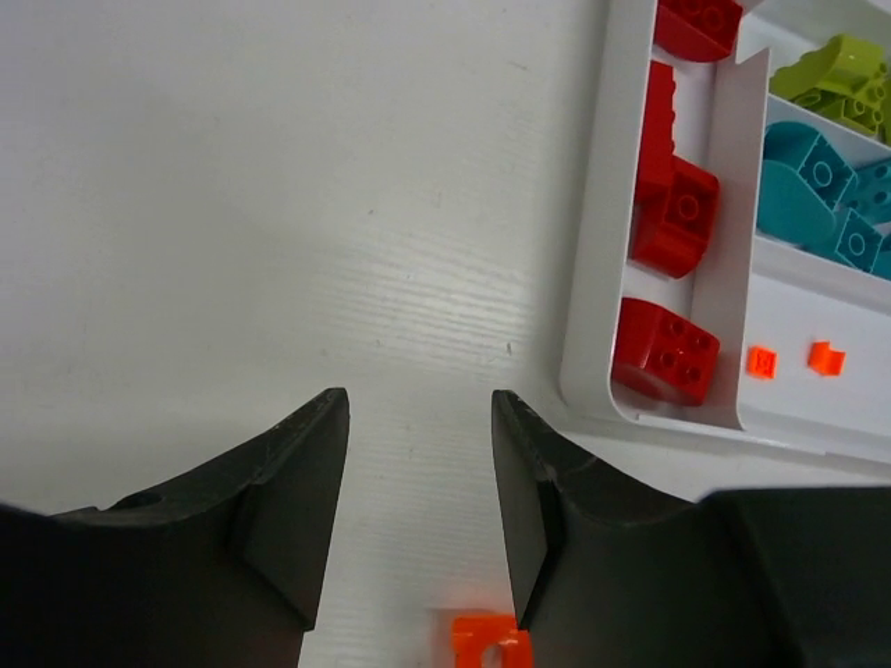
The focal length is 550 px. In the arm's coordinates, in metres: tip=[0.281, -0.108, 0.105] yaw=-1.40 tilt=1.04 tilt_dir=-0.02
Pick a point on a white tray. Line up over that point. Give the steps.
White tray: pixel (592, 329)
Where the gripper would land: (365, 402)
Gap right in the picture ≈ 0.100 m
Gap up in the picture ≈ 0.033 m
Picture right, in the arm's axes = (cos(yaw), sin(yaw)) = (cos(-1.40), sin(-1.40)) = (0.170, -0.985)
Picture up, in the arm's axes = (-sin(yaw), cos(yaw)) = (0.985, 0.170)
Move = gap right × picture right + gap up × picture up = 0.100 × (0.170, -0.985) + 0.033 × (0.985, 0.170) = (0.050, -0.093) m
Target = tip + move = (0.281, -0.108) + (0.050, -0.093) = (0.331, -0.201) m
Length of the move = √(0.050² + (-0.093)²) = 0.106 m
Already lined up (within 0.02 m)? 0.106 ≥ 0.02, so no
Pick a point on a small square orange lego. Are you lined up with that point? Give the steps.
Small square orange lego: pixel (487, 643)
Where the gripper would land: (365, 402)
Gap right in the picture ≈ 0.055 m
Gap up in the picture ≈ -0.109 m
Picture right, in the arm's axes = (cos(yaw), sin(yaw)) = (cos(-1.40), sin(-1.40)) = (0.170, -0.985)
Picture up, in the arm's axes = (-sin(yaw), cos(yaw)) = (0.985, 0.170)
Move = gap right × picture right + gap up × picture up = 0.055 × (0.170, -0.985) + (-0.109) × (0.985, 0.170) = (-0.098, -0.073) m
Target = tip + move = (0.281, -0.108) + (-0.098, -0.073) = (0.183, -0.181) m
Length of the move = √((-0.098)² + (-0.073)²) = 0.122 m
Lined up (within 0.02 m)? 0.122 ≥ 0.02, so no
